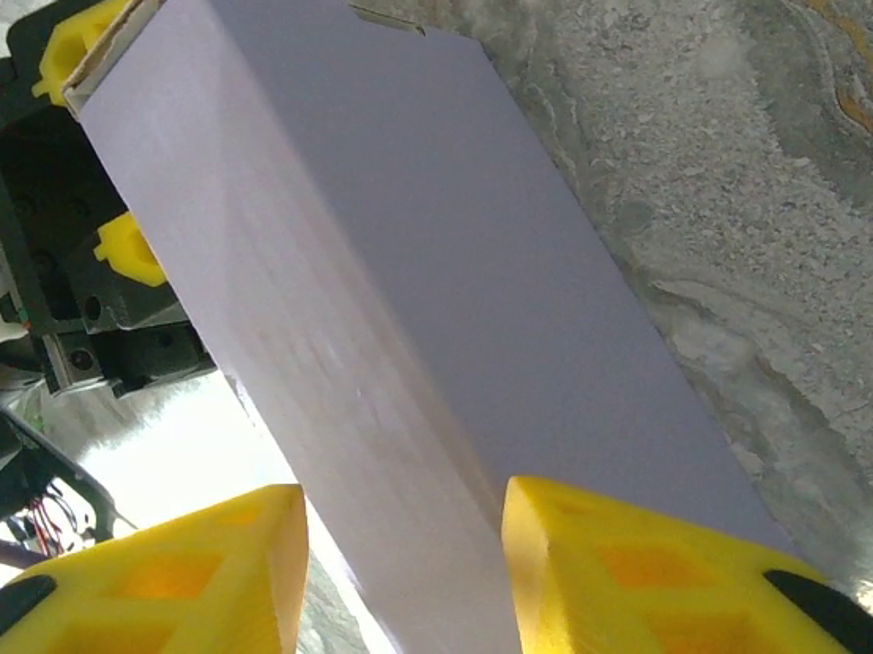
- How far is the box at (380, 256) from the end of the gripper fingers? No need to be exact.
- 0.04 meters
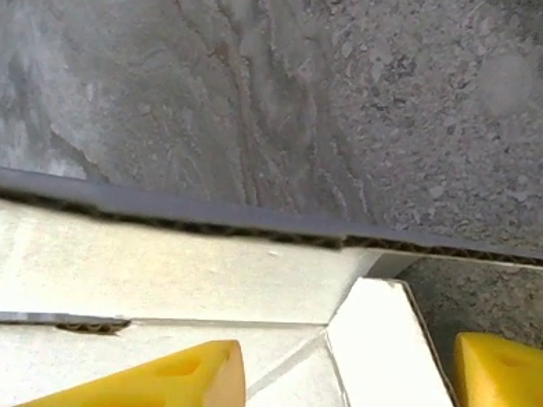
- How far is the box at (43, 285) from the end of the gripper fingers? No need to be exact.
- 0.05 meters
